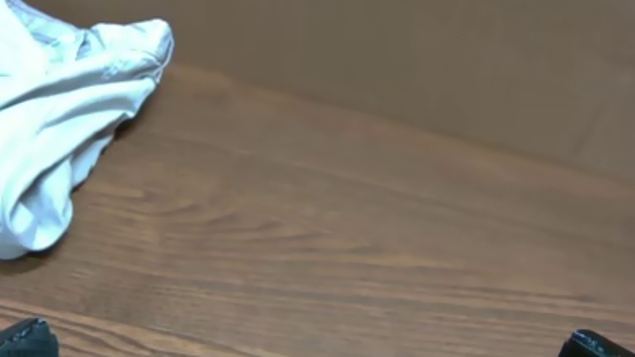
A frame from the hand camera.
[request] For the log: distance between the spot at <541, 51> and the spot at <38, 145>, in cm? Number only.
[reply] 50.9
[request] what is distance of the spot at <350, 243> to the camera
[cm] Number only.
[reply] 40.9
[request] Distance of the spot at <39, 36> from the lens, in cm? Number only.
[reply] 50.1
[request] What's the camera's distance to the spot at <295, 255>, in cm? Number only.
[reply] 38.0
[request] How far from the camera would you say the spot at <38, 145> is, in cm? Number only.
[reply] 31.9
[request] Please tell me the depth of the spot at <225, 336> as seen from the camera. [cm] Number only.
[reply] 30.3
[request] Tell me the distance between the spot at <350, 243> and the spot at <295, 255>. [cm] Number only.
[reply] 5.1
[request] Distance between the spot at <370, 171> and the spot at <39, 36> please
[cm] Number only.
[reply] 34.5
